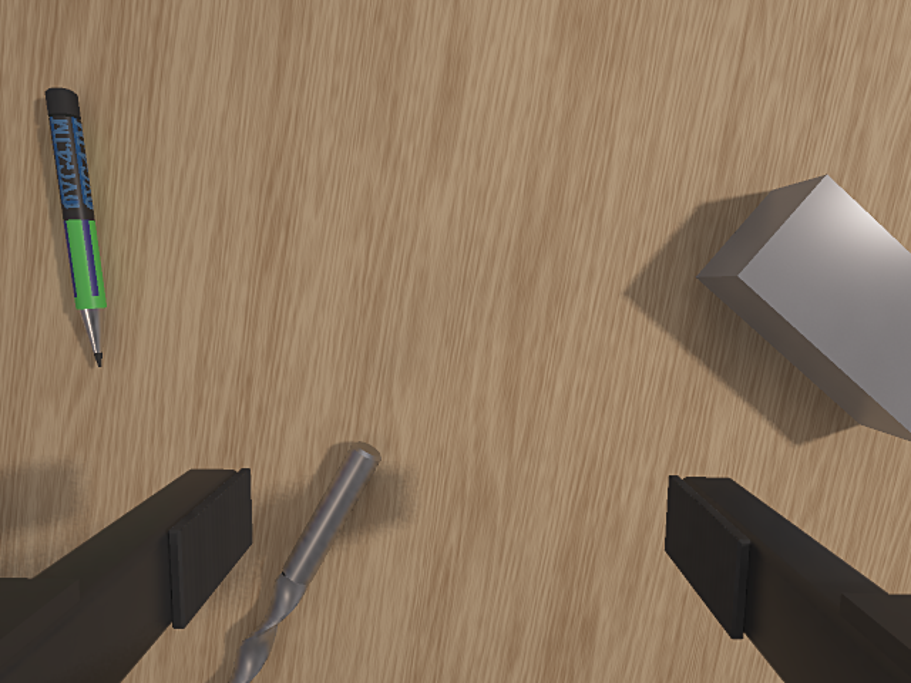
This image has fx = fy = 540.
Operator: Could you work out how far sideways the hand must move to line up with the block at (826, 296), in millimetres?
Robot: The TCP must translate sideways to align with the block at (826, 296), by 122 mm right.
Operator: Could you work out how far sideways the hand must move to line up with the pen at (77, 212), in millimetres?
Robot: The TCP must translate sideways to align with the pen at (77, 212), by 135 mm left.
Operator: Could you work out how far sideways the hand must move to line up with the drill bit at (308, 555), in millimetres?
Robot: The TCP must translate sideways to align with the drill bit at (308, 555), by 56 mm left.
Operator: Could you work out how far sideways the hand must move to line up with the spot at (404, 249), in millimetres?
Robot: The TCP must translate sideways to align with the spot at (404, 249), by 21 mm left.
